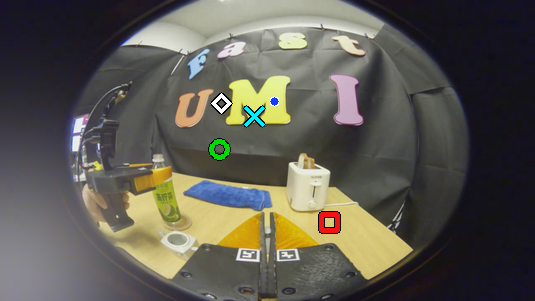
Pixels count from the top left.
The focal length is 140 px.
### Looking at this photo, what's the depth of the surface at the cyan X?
The estimated depth of the surface at the cyan X from the camera is 68.1cm.

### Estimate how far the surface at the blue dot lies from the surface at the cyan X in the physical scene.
The surface at the blue dot lies at a distance from the surface at the cyan X of about 13.8cm.

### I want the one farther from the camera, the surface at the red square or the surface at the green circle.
Between the surface at the green circle and the surface at the red square, the one that lies farther from the camera is the surface at the green circle.

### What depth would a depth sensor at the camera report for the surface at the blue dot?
The distance between the lens and the surface at the blue dot is 63.9cm.

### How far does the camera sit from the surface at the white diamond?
The surface at the white diamond sits 72.5cm from the camera.

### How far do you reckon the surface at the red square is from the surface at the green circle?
distance from the surface at the red square to the surface at the green circle is roughly 67.3cm

